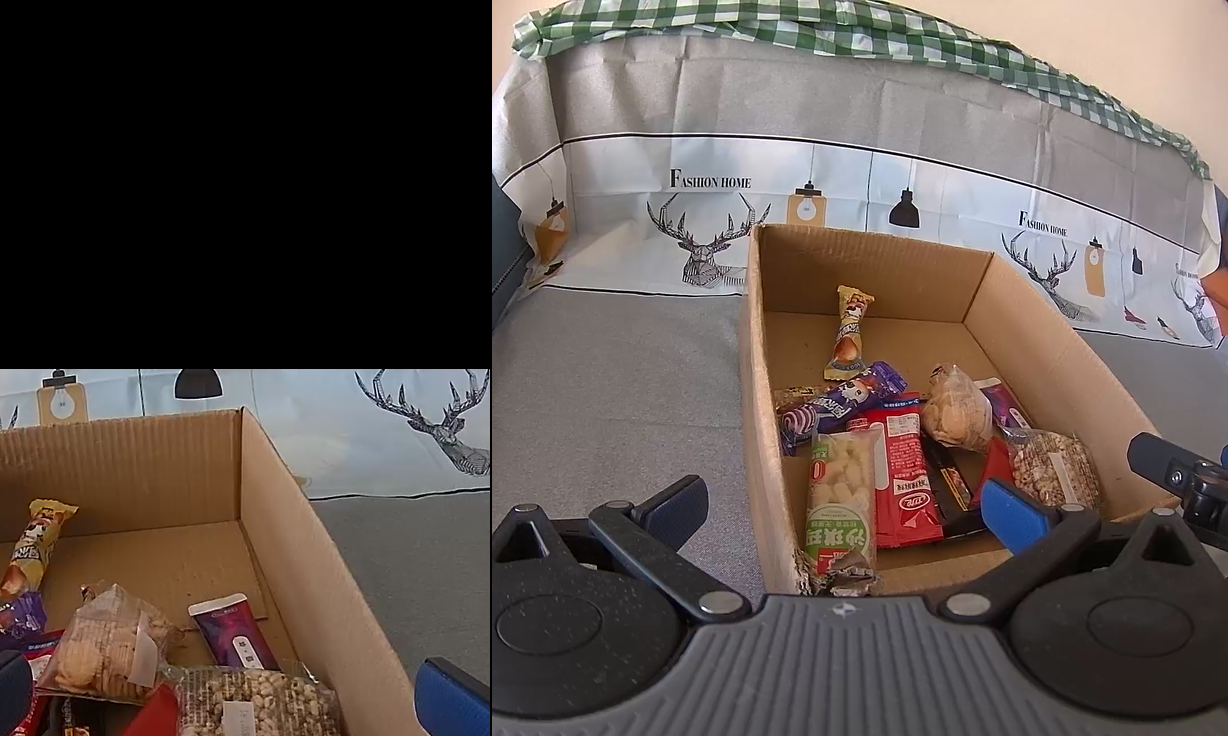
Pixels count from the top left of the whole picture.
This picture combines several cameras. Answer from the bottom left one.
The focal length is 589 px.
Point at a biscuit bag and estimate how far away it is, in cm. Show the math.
Location: (107, 642)
Opposite edges: (67, 627), (156, 681)
Size in pixels = sqrt((156 - 67)^2 + (681 - 627)^2) = 104 px
True size ≈ 5.8 cm
Depth = focal length * true size / size in pixels = 589 * 5.8 / 104 = 32.8 cm
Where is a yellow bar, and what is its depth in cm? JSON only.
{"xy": [38, 544], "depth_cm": 42.8}
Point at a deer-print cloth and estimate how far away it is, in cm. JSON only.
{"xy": [387, 371], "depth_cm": 71.9}
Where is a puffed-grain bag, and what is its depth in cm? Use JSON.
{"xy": [261, 729], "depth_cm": 26.9}
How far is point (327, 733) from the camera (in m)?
0.270
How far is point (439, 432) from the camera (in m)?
0.699
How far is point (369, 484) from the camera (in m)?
0.619
